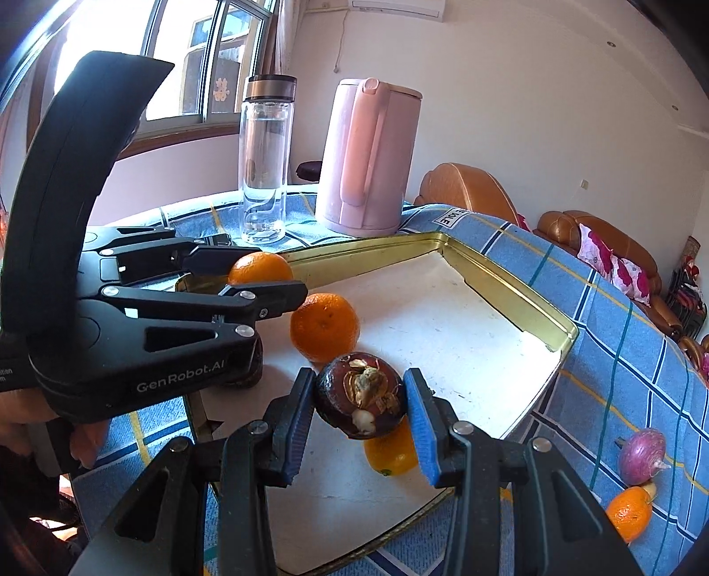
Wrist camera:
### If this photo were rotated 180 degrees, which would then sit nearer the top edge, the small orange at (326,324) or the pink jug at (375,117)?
the small orange

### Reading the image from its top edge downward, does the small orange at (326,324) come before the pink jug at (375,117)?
no

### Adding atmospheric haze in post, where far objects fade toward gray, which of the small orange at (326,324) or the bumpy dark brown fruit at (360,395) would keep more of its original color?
the bumpy dark brown fruit

